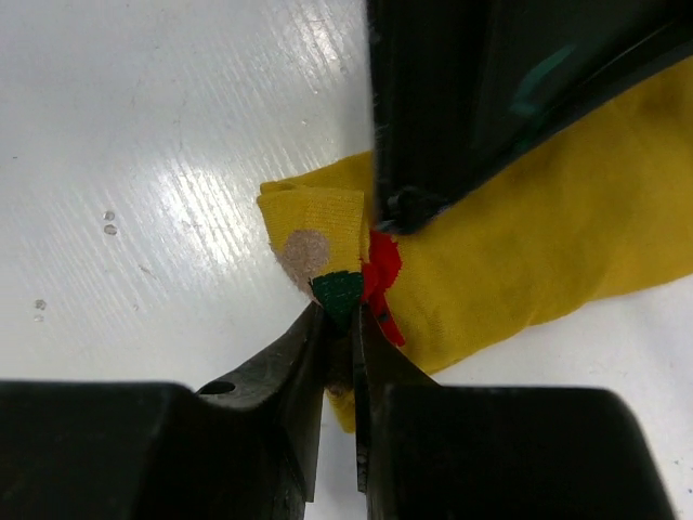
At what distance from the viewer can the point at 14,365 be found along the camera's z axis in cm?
15.8

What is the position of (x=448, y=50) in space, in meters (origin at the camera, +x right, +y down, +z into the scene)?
(0.020, -0.045, 0.091)

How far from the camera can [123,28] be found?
0.153 meters

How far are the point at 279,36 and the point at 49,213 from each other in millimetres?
107

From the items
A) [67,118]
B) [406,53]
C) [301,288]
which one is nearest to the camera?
[406,53]

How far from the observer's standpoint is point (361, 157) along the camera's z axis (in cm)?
14.8

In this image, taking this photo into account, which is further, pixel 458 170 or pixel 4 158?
pixel 4 158

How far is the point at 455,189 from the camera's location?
4.47 inches

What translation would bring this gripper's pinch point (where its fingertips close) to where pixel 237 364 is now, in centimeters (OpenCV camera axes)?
(-3.9, 2.2, 1.1)

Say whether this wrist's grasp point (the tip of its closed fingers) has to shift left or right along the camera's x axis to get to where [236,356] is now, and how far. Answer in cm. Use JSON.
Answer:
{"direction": "left", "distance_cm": 3.9}

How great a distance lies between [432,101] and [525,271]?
0.078 meters

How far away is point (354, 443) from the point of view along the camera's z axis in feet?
0.532

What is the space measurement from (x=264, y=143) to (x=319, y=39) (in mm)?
43

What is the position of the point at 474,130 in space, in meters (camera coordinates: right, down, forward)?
(0.029, -0.031, 0.102)

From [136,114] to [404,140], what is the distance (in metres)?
0.107

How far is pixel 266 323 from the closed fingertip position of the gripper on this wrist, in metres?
0.030

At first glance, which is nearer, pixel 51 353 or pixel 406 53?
pixel 406 53

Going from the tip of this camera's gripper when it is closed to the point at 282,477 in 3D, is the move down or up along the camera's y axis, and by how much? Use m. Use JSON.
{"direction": "down", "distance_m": 0.017}

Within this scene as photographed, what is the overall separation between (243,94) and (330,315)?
88 millimetres

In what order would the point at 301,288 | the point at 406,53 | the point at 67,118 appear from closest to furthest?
the point at 406,53
the point at 301,288
the point at 67,118

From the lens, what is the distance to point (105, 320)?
0.158 metres

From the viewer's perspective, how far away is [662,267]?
153mm

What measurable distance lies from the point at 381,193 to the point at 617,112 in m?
0.099

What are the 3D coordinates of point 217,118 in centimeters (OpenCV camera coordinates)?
(-5.1, -5.1, 15.5)

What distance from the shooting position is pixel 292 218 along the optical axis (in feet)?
0.439

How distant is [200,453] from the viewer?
0.140 feet

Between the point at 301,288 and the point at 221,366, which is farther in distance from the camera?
the point at 221,366
